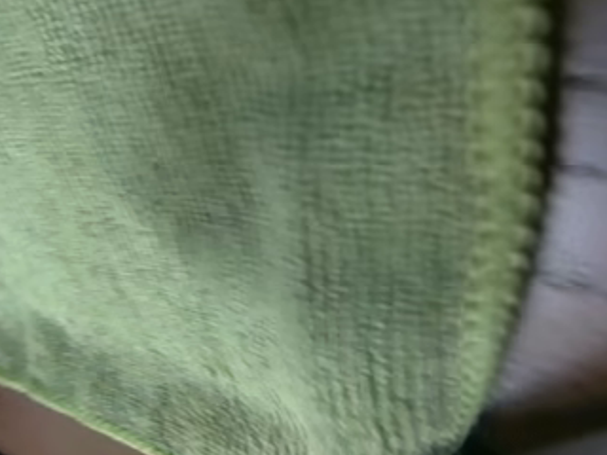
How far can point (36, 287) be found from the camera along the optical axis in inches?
4.84

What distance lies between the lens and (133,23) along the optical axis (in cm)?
7.2

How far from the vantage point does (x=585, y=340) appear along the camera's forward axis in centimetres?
6.9

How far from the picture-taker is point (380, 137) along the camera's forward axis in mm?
65

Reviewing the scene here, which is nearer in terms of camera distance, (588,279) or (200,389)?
(588,279)

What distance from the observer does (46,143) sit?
0.305 ft

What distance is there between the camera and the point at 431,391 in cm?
8.1

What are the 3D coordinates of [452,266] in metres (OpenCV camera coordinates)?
(0.016, 0.004, 0.070)

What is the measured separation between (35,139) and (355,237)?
5.5cm

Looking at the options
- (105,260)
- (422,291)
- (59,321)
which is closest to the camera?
(422,291)

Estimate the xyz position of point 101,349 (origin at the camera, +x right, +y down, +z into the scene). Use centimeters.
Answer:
(-4.3, 2.6, 12.5)

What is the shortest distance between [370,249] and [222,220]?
0.070ft

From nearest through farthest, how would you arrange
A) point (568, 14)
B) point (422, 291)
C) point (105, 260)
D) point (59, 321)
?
1. point (568, 14)
2. point (422, 291)
3. point (105, 260)
4. point (59, 321)

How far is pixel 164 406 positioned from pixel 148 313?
0.03 meters

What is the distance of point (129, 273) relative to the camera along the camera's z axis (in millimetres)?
99

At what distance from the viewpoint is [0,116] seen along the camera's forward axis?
0.313 ft

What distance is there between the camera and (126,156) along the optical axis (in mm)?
86

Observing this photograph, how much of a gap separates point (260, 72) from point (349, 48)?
0.01 m

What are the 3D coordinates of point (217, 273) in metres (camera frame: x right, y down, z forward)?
(-0.013, 0.007, 0.089)

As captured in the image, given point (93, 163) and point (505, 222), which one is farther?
point (93, 163)

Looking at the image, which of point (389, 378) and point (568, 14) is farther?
point (389, 378)

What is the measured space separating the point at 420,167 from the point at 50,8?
51mm

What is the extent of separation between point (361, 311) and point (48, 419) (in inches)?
5.56
